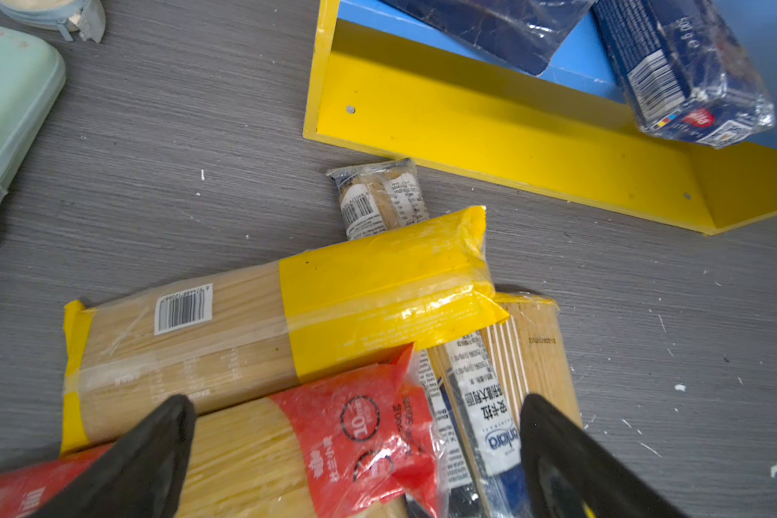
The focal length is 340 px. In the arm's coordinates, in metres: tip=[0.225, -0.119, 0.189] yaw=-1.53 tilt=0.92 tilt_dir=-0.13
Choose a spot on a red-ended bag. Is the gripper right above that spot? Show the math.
Red-ended bag: pixel (343, 405)
Spot straight below the gripper: (304, 405)
Gap right in the picture ≈ 0.021 m
Gap up in the picture ≈ -0.001 m
Picture right, in the arm's axes = (cos(yaw), sin(yaw)) = (cos(-1.53), sin(-1.53)) = (0.041, -0.999)
Picture up, in the arm's axes = (-sin(yaw), cos(yaw)) = (0.999, 0.041)
Move = gap right × picture right + gap up × picture up = 0.021 × (0.041, -0.999) + (-0.001) × (0.999, 0.041) = (0.000, -0.021) m
New position = tip + move = (0.225, -0.119) + (0.000, -0.021) = (0.225, -0.140) m
Distance to move = √(0.000² + (-0.021)²) = 0.021 m
Lined up (within 0.02 m)? 0.021 ≥ 0.02, so no
